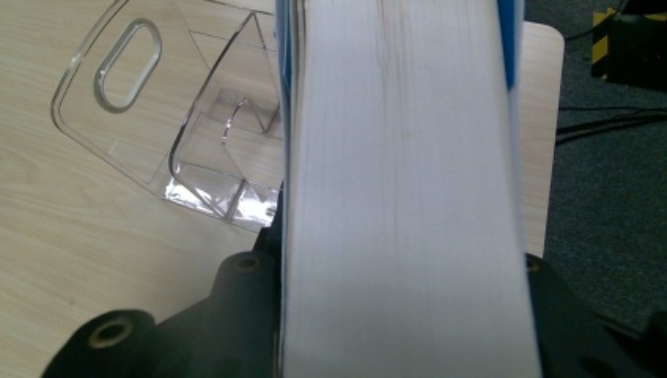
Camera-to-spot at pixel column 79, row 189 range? I'd estimate 35.5 centimetres.
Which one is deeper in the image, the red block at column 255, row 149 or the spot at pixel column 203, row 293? This photo doesn't show any red block.
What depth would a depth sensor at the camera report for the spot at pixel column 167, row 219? Close to 33.7 centimetres.
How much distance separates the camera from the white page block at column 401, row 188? Maybe 7.0 centimetres.
